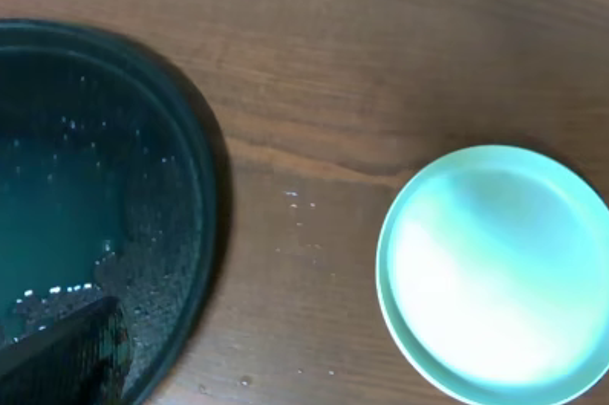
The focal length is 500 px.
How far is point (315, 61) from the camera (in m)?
0.435
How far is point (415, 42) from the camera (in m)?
0.448
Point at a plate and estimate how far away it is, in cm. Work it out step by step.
Pixel: (505, 274)
Opposite edges: (469, 404), (536, 153)
Size in pixels = sqrt((536 - 469)^2 + (404 - 153)^2) = 260 px
Physical size ≈ 19.2 cm
Depth = focal length * physical size / size in pixels = 500 * 19.2 / 260 = 36.9 cm
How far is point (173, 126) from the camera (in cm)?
39.9
